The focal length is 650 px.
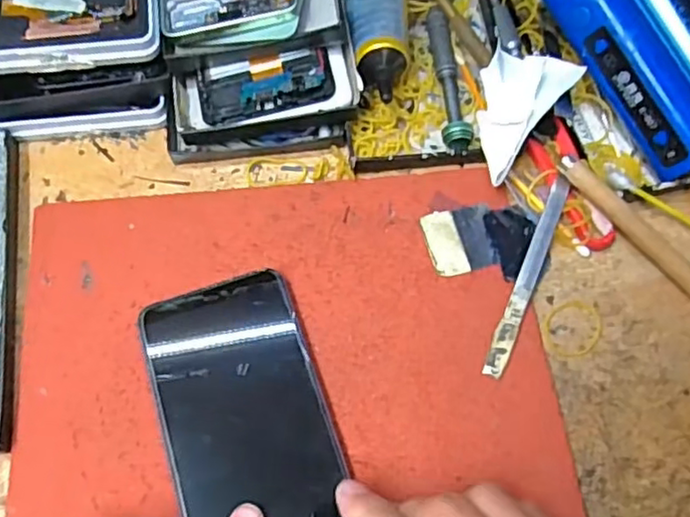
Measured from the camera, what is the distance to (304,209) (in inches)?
13.56

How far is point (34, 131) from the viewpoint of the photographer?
1.166 ft

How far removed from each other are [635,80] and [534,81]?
50 mm

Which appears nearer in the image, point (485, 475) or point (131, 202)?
point (485, 475)

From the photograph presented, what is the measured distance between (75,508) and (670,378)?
279mm

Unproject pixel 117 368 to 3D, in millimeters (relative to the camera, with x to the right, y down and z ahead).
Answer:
(-109, 52, 311)

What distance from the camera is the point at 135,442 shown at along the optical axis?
11.74 inches

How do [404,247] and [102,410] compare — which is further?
[404,247]

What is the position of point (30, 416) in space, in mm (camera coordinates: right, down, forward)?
(-145, 73, 302)

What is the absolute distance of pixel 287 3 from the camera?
0.33 m

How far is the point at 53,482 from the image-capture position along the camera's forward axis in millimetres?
290

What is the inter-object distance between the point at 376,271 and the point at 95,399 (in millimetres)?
148

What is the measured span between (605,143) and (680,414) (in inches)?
5.74

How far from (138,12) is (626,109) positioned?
0.26 m

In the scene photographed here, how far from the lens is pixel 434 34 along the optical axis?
379mm

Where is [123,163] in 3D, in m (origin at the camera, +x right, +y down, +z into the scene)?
(-0.123, -0.053, 0.358)

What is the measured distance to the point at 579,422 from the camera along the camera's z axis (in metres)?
0.31

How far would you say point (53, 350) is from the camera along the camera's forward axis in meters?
0.31

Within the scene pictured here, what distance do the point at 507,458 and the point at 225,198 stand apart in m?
0.19

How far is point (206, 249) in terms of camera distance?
0.34 metres

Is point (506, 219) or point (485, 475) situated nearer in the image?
point (485, 475)
